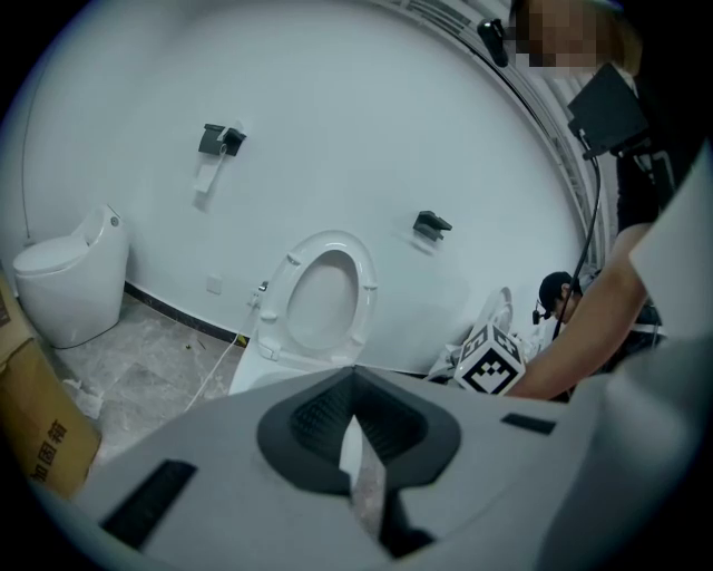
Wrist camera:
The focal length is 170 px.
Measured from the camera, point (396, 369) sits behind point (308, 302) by 23.8 inches.
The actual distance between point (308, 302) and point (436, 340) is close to 40.6 inches.
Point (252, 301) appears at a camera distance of 32.3 inches.
